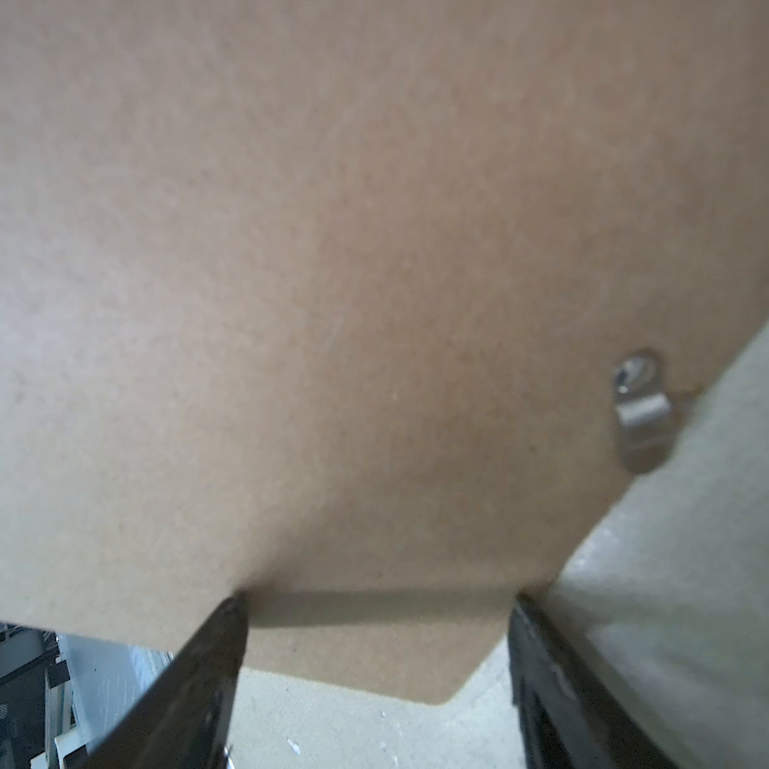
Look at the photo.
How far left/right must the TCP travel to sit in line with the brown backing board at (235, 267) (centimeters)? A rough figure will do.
2 left
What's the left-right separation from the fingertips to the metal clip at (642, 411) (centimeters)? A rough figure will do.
4 right
